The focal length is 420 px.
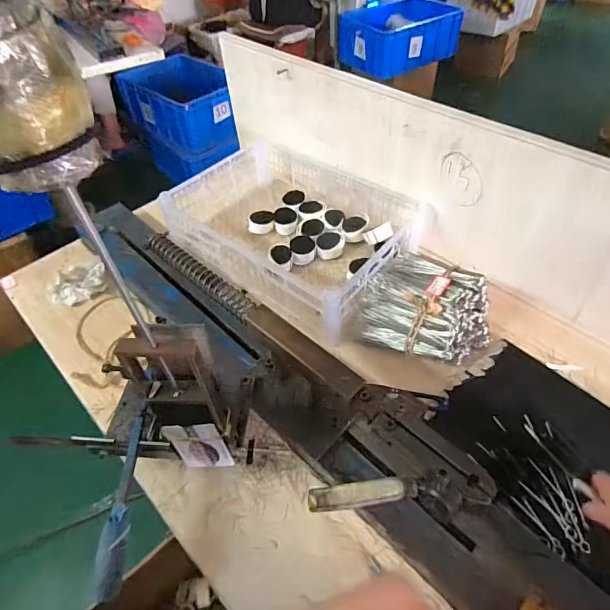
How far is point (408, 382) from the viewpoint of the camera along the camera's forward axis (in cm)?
61.7

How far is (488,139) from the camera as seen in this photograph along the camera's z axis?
1.841ft

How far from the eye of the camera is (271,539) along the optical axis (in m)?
0.504

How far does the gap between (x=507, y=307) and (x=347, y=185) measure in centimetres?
34.6

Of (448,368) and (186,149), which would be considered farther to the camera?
(186,149)

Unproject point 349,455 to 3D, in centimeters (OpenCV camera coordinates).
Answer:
(5.3, 17.5, 51.6)

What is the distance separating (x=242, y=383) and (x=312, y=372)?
0.433 feet

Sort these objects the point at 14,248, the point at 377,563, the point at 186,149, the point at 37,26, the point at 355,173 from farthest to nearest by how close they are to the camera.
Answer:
the point at 186,149 → the point at 14,248 → the point at 355,173 → the point at 377,563 → the point at 37,26

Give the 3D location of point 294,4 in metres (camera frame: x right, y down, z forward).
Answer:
(-0.055, -1.571, 2.097)

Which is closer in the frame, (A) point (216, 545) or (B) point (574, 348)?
(A) point (216, 545)

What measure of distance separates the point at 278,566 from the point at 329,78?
70.0 centimetres

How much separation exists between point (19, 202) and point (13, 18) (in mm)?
1364

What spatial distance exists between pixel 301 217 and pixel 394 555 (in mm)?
566

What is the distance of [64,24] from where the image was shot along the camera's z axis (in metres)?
1.640

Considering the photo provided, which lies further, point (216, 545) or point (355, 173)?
point (355, 173)

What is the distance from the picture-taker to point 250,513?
522 mm

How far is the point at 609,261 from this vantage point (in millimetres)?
567

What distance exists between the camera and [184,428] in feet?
1.434

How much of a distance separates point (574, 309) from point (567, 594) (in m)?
0.388

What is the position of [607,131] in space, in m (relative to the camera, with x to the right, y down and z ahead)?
(1.540, -0.887, 2.094)

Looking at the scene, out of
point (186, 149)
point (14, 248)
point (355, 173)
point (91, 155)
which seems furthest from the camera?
point (186, 149)

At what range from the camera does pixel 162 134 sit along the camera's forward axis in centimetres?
176.8

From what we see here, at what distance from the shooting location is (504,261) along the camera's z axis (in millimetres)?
686
